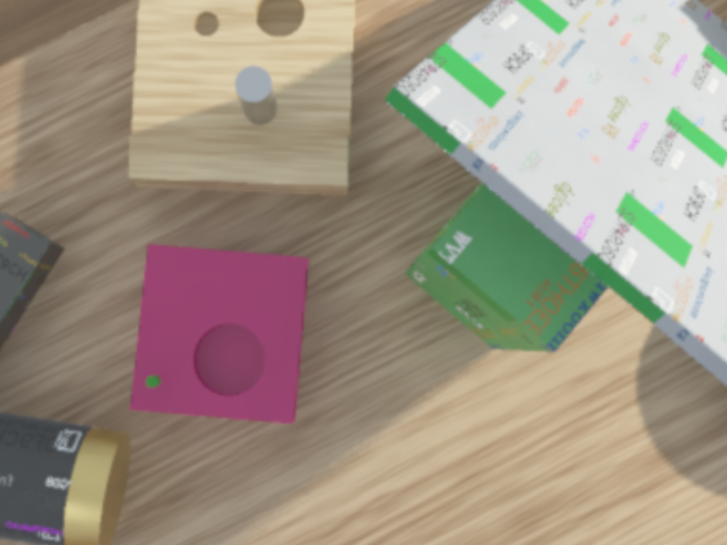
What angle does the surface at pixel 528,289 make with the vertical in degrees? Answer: 90°.
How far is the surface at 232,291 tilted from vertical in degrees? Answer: 90°.
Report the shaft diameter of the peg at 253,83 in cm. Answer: 1.5 cm.
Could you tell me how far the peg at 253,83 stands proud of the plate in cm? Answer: 4.7 cm.
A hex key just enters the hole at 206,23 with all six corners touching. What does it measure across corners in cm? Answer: 1.2 cm.
